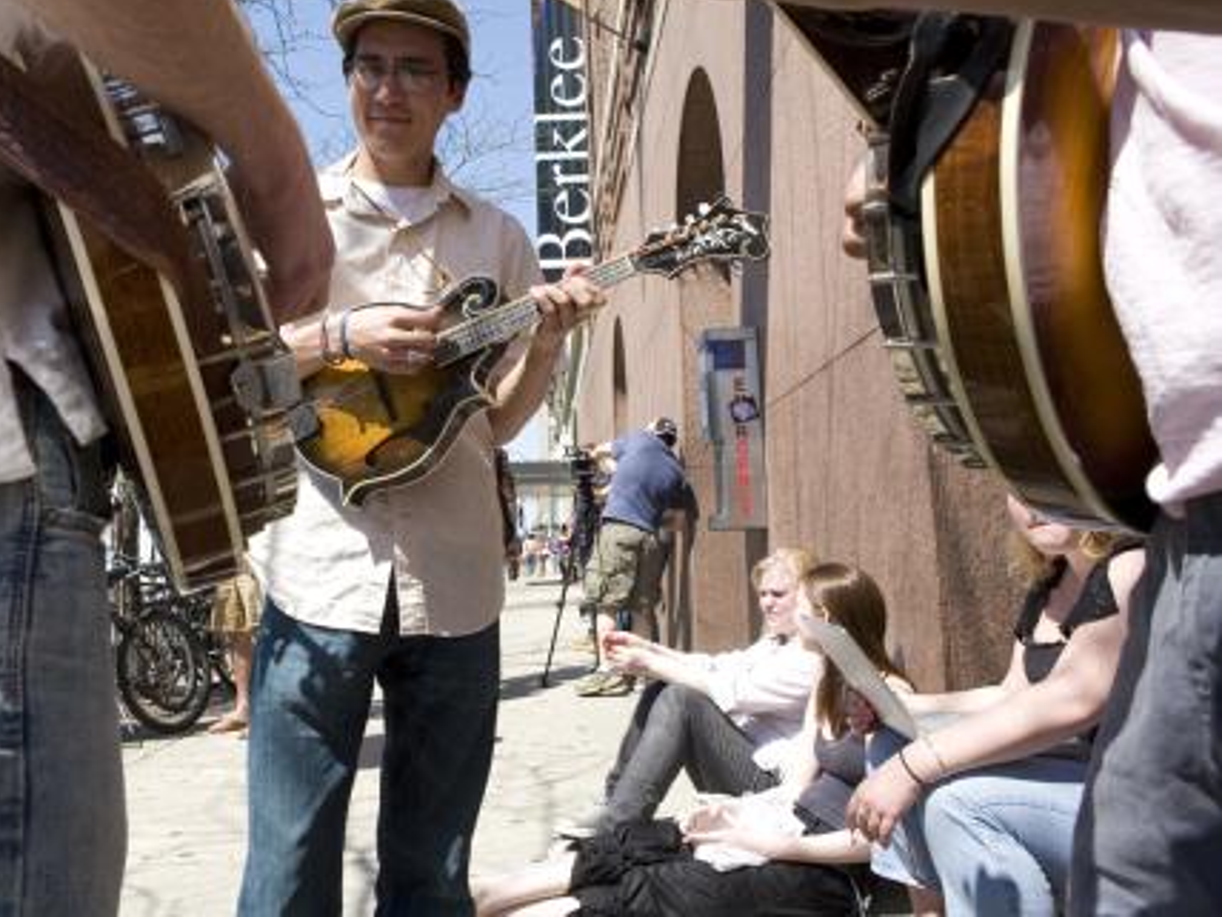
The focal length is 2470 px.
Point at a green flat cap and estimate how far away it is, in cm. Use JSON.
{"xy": [401, 9], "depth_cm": 359.8}
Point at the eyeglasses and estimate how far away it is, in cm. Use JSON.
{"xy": [401, 75], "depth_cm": 362.5}
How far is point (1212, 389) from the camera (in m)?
2.243
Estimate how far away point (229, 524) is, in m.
2.349
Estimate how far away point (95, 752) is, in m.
2.232
